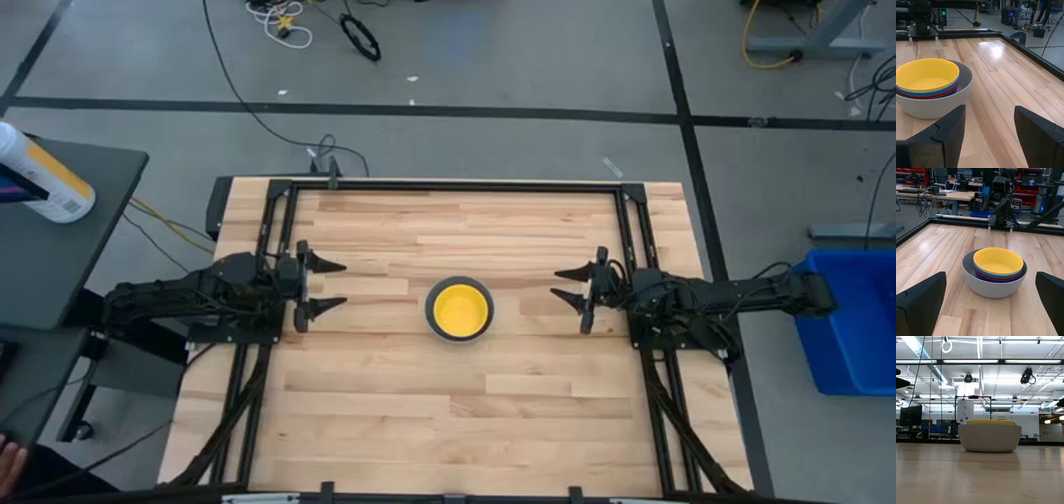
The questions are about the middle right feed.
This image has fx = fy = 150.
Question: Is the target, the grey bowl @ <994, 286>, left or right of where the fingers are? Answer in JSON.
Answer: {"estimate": "right"}

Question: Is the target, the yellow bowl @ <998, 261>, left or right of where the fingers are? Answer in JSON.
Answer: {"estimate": "right"}

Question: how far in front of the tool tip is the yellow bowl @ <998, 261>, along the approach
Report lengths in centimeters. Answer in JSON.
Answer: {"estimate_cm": 28.1}

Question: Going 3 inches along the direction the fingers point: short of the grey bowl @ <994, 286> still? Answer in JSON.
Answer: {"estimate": true}

